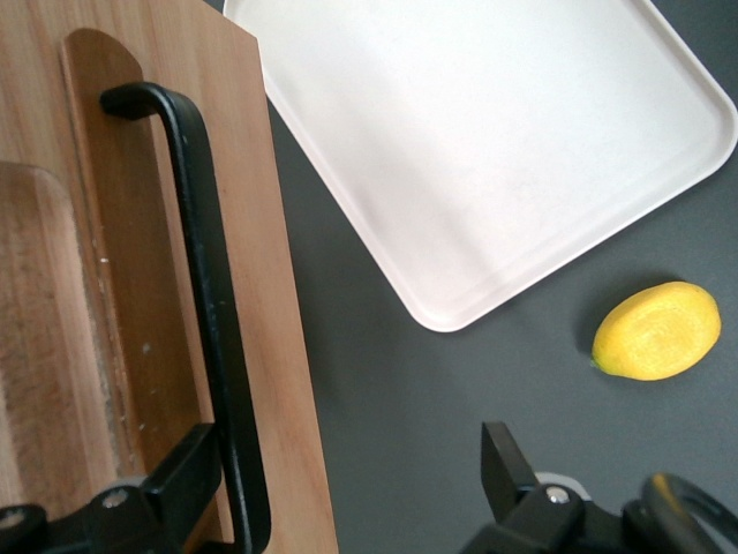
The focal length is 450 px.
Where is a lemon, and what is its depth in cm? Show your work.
Location: (655, 332)
Edge pixels: (636, 293), (674, 375)
Size in the image = √((674 − 636)² + (375 − 293)²) = 90 px
Physical size ≈ 5.8 cm
Distance = focal length × physical size / size in the image = 450 × 5.8 / 90 = 29.0 cm
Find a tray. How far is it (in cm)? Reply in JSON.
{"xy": [484, 150], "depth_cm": 35.2}
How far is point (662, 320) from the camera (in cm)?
28.8
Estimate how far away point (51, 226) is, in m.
0.140
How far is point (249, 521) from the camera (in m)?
0.136
